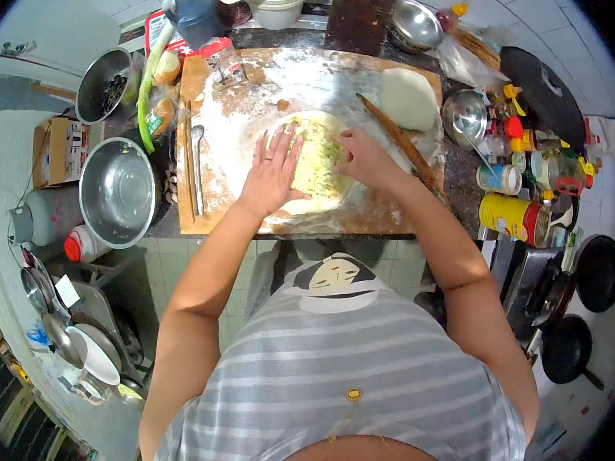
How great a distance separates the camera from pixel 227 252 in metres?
0.325

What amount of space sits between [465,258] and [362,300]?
166mm

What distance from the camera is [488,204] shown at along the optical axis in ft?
1.667

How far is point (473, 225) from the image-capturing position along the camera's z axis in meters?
0.544

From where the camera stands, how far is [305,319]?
8.22 inches

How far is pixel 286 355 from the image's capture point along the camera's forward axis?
0.598ft

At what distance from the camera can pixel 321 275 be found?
314 mm

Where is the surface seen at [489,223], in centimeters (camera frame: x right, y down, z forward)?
(51.1, -1.9, 51.8)

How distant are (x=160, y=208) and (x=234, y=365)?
41.2 cm

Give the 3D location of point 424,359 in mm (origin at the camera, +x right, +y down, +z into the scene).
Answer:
(102, 109, 162)

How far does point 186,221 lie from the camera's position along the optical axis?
44.2cm

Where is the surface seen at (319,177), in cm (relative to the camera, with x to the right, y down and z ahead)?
(2.2, -9.5, 41.3)

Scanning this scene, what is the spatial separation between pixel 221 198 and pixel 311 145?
200 mm

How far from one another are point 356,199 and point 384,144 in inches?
5.42

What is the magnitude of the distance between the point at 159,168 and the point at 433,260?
54.2 centimetres

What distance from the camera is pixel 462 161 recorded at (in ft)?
1.663

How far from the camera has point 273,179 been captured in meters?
0.380
